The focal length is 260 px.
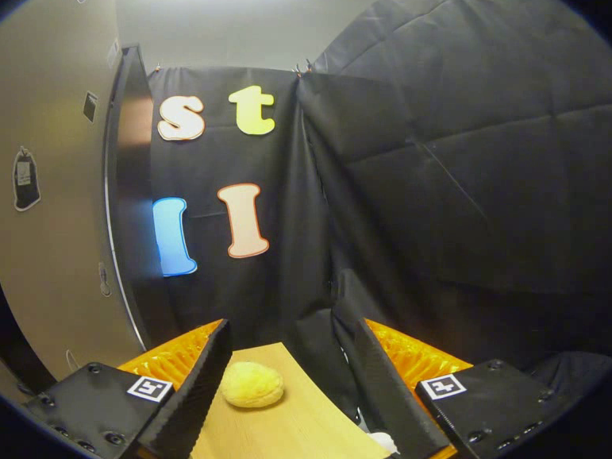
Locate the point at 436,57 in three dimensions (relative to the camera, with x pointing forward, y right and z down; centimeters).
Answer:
(22.4, 17.7, -25.0)

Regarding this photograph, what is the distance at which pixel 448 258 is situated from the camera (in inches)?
11.90

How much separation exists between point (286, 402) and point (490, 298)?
32.3 centimetres

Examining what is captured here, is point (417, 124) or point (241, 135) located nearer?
point (417, 124)

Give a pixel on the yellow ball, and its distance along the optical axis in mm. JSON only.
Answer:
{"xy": [252, 385], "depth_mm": 288}

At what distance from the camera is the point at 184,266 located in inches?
18.28

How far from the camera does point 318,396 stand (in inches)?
12.00

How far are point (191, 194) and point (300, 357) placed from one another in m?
0.521

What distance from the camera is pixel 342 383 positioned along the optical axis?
1.728 feet

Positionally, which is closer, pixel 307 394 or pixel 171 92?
pixel 307 394

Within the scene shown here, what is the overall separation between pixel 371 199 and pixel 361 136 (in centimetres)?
13.2

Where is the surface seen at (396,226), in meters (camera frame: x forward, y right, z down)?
(0.398, 0.149, -0.004)

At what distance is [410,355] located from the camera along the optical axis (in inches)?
3.73

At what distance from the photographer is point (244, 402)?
0.272 metres

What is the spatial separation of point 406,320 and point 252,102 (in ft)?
2.192

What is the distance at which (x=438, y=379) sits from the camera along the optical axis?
0.066m

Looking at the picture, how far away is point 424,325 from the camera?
365mm

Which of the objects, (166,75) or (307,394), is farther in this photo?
(166,75)
